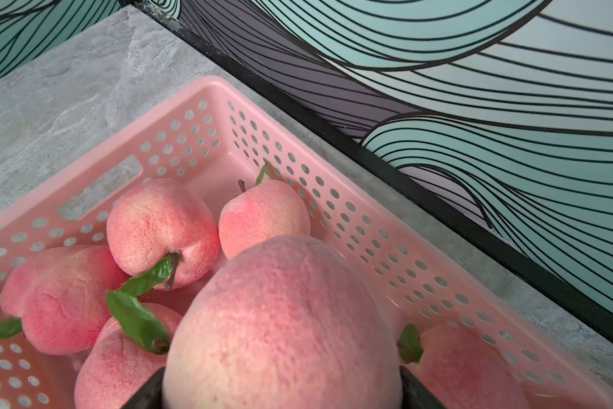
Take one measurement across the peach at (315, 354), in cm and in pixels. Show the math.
Real size ~ 6.4 cm
Opposite edges: (168, 354), (396, 354)
Apparent size = 396 - 168 = 228 px
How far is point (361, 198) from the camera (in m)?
0.19
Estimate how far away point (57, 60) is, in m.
0.39
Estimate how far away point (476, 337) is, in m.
0.18
